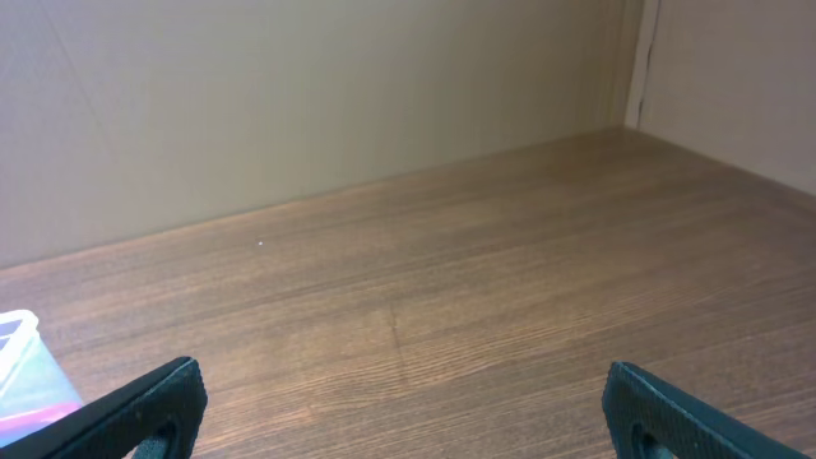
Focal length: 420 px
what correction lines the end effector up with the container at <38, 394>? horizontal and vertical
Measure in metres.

Left 0.250 meters, down 0.148 meters.

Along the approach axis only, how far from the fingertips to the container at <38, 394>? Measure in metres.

0.134 meters.

